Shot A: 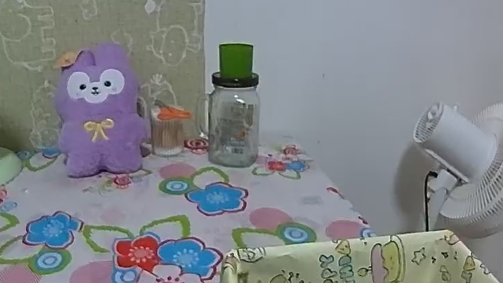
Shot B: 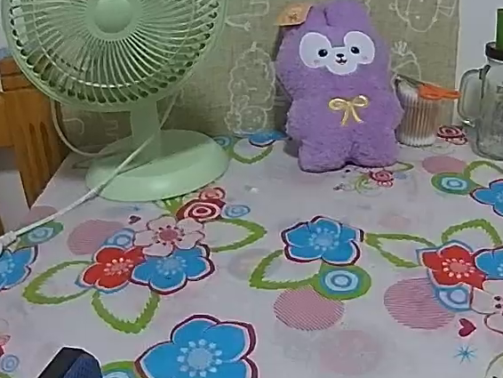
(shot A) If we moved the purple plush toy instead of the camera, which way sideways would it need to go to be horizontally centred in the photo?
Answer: Right
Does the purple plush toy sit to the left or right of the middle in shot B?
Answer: Right
